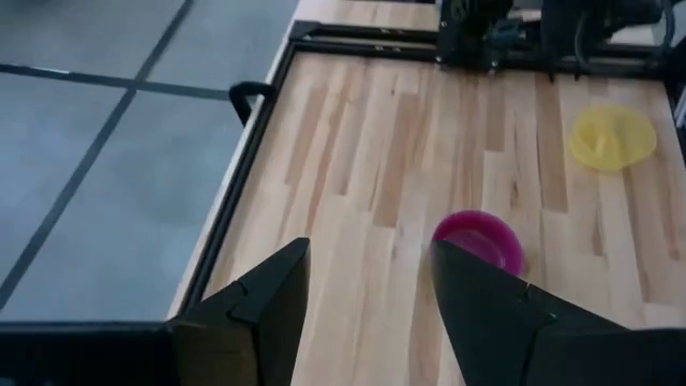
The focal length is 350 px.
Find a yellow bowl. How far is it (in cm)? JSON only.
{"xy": [612, 136], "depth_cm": 62.1}
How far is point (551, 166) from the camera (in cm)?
60.5
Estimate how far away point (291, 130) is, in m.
0.688
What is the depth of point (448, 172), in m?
0.616
